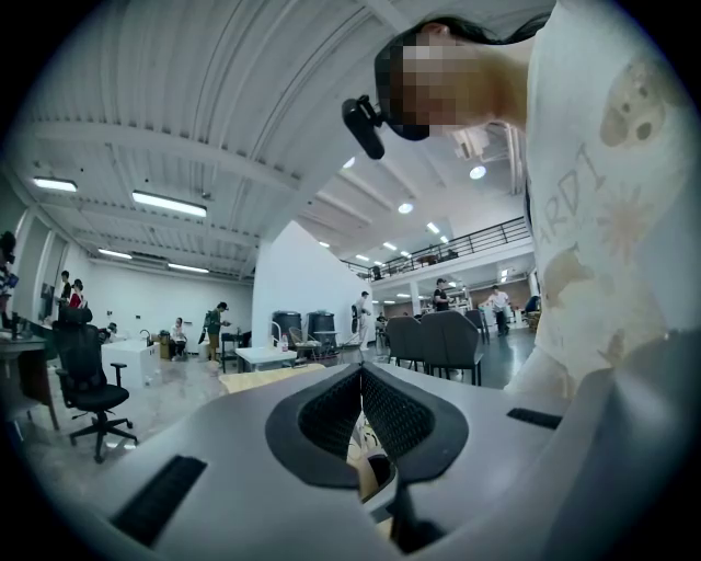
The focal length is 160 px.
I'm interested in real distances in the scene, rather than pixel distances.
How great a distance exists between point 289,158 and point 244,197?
110.3cm

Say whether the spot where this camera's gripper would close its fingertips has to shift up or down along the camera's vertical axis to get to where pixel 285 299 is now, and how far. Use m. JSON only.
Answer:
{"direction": "down", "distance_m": 0.342}

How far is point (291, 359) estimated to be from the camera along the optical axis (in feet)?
5.395

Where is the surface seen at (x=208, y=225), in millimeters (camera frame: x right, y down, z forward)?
(-2586, -1001, 2303)

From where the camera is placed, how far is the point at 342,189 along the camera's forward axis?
619.0cm

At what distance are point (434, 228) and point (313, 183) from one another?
7.099 meters

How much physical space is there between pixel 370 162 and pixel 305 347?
5.963 metres

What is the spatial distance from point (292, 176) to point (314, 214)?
587.5cm

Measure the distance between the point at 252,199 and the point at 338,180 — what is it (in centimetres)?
441.6

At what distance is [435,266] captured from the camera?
6.432 meters

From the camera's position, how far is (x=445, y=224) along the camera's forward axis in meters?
6.991

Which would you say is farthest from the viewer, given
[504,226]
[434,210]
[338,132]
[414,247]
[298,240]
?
[414,247]

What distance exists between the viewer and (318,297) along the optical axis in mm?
4274

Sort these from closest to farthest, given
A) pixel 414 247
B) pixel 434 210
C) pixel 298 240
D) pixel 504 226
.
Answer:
pixel 298 240 < pixel 504 226 < pixel 434 210 < pixel 414 247

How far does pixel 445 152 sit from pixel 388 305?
7357 mm

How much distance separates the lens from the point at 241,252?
3.974m

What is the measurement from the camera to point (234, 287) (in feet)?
16.207

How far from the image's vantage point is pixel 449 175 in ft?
17.274

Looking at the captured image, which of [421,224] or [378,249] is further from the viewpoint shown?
[378,249]

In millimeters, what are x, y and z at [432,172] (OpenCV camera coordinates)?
(2975, -4155, 5306)

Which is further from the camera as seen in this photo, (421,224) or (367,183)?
(421,224)

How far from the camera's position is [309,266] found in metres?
4.258

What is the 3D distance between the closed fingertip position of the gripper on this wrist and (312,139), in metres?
2.175

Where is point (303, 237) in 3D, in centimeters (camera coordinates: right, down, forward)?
(-137.0, -120.9, 434.2)

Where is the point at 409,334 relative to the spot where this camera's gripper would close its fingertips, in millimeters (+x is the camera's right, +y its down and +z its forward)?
(534, 474, 1432)

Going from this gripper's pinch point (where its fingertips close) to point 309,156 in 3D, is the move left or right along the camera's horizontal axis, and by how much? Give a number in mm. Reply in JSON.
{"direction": "left", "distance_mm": 545}
